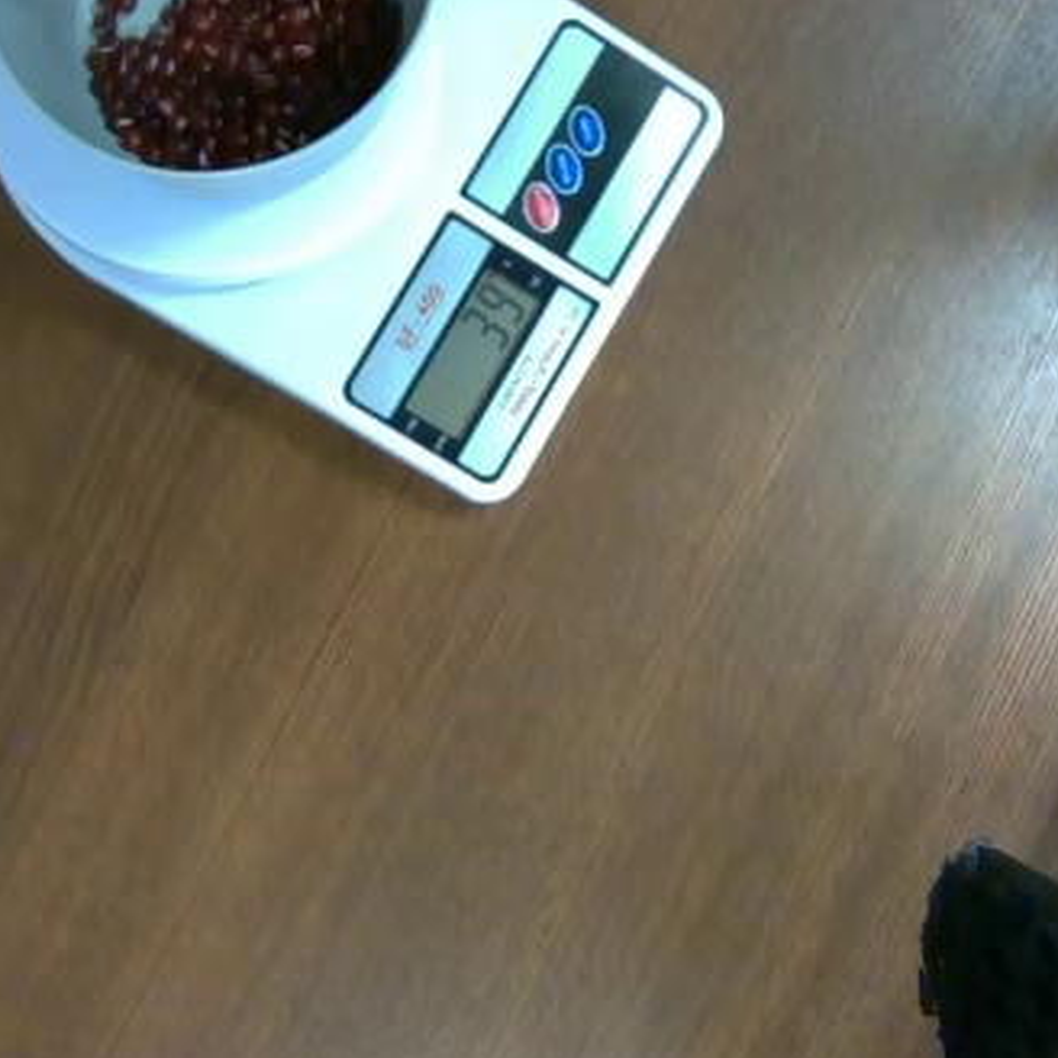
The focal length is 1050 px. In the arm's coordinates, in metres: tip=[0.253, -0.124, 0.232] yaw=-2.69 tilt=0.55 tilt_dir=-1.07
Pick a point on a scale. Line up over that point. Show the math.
Scale: at (408, 291)
Where the gripper would land: (475, 697)
Error right in the image: about -0.022 m
Error up in the image: about 0.126 m
Image right, in the arm's axes = (cos(yaw), sin(yaw)) = (cos(-2.69), sin(-2.69)) = (-0.900, -0.436)
Image up, in the arm's axes = (-sin(yaw), cos(yaw)) = (0.436, -0.900)
Move = error right * image right + error up * image up = -0.022 * (-0.900, -0.436) + 0.126 * (0.436, -0.900) = (0.075, -0.104) m
New position = tip + move = (0.253, -0.124) + (0.075, -0.104) = (0.328, -0.228) m
Length of the move = sqrt(0.075^2 + (-0.104)^2) = 0.128 m
Already lined up (within 0.02 m)? 0.128 >= 0.02, so no
